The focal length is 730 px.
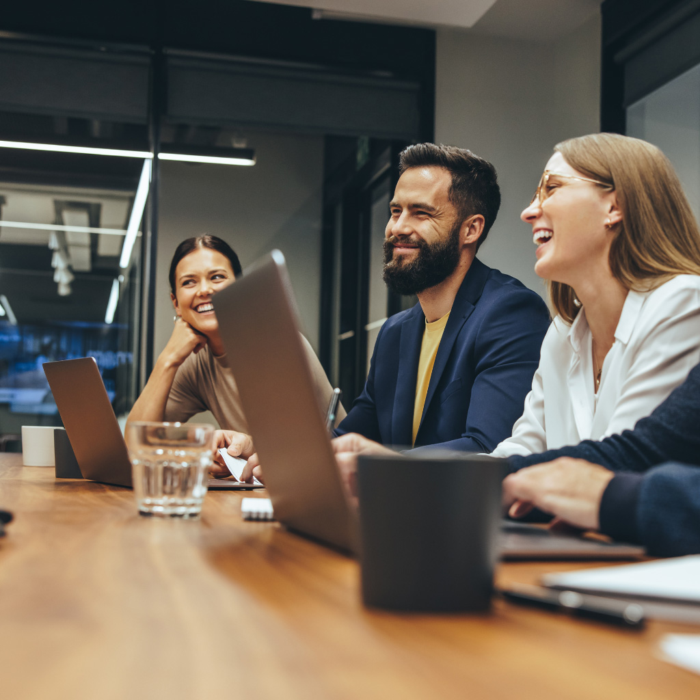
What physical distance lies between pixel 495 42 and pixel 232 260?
96.1 inches

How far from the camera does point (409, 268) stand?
2.25 m

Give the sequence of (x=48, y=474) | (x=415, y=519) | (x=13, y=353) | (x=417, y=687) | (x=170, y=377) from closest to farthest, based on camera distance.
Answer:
(x=417, y=687)
(x=415, y=519)
(x=48, y=474)
(x=170, y=377)
(x=13, y=353)

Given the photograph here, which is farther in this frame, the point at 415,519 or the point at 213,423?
the point at 213,423

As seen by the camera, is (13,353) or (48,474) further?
(13,353)

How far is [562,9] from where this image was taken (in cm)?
393

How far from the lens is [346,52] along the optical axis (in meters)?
4.04

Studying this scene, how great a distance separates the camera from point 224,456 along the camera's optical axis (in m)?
1.62

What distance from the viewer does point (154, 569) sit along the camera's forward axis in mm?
586

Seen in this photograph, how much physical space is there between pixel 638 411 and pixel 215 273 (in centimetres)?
182

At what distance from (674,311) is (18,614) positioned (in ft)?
3.52

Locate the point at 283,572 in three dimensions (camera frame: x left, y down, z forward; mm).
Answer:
(53, 176, 582)

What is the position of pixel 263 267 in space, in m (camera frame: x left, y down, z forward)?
(0.08, -0.07, 0.65)

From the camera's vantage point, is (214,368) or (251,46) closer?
(214,368)

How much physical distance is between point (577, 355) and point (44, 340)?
3037 millimetres

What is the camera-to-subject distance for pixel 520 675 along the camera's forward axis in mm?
346

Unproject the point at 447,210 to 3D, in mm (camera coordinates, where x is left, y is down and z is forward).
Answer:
(-305, -436, 2303)

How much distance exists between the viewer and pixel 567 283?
4.92ft

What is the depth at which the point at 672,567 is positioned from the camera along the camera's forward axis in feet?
1.68

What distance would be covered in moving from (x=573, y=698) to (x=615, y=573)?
0.20 metres

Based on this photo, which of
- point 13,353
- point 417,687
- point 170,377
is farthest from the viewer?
point 13,353

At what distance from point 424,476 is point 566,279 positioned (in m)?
1.13

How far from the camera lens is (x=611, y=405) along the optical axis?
129 cm
